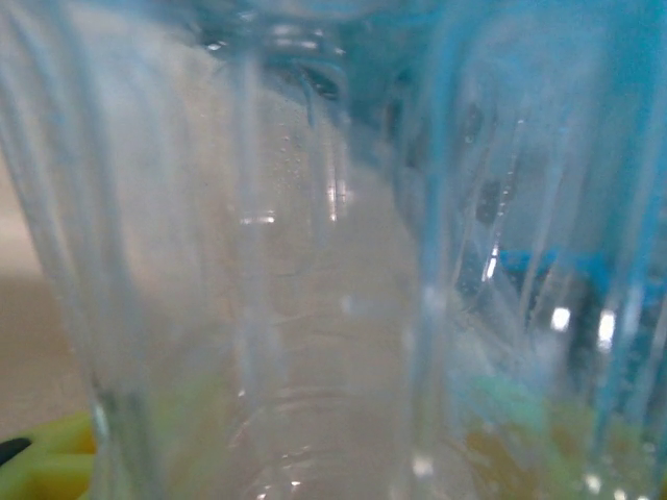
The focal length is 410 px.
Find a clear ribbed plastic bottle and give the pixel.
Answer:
(313,313)

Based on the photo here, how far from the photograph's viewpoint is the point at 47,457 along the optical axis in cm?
6.1
